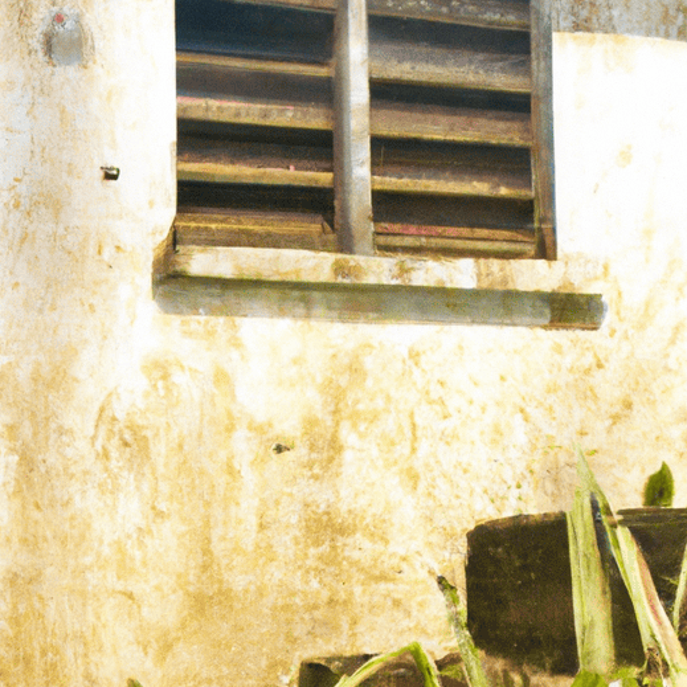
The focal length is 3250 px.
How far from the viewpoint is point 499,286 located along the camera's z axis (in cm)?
1091

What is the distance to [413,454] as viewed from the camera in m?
10.8

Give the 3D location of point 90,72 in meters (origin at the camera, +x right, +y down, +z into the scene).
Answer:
(-0.79, -0.85, 10.10)

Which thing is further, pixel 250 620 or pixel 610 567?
pixel 250 620

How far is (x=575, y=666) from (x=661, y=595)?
0.32 meters

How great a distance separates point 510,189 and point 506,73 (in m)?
0.43

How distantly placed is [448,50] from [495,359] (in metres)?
1.15

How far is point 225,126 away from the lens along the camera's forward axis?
10.8 metres

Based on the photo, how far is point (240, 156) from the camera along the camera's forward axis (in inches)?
427

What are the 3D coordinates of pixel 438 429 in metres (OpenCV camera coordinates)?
(0.32, 0.29, 10.84)

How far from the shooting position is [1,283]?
977cm

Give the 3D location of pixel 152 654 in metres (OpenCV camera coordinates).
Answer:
(-0.58, 0.94, 9.85)

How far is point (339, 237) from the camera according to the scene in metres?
11.0

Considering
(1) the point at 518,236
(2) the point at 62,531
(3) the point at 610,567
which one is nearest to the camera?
(3) the point at 610,567

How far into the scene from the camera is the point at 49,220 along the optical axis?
9.93m

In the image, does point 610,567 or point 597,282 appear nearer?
point 610,567

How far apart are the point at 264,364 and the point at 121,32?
1.15m

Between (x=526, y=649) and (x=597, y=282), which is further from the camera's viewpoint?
(x=597, y=282)

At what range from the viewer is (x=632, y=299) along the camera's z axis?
1148 cm

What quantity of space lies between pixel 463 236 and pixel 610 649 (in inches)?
169

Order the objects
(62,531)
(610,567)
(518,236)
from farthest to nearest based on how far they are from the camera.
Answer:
(518,236)
(62,531)
(610,567)

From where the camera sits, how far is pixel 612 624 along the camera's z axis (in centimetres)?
768

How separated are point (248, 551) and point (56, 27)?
1.74m
